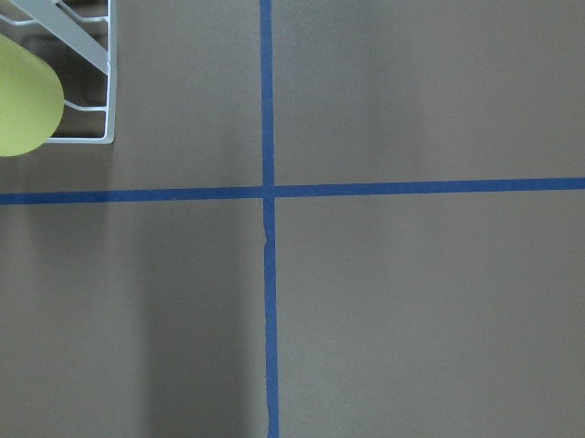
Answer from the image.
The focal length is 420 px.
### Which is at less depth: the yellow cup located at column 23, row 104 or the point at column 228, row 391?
the yellow cup located at column 23, row 104

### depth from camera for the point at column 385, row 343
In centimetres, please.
35.7 centimetres

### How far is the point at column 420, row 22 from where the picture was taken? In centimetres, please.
36.6 centimetres

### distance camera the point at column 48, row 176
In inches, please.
14.5 inches

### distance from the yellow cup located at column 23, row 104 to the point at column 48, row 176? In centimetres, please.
12.7 centimetres

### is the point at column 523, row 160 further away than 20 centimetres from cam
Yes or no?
yes

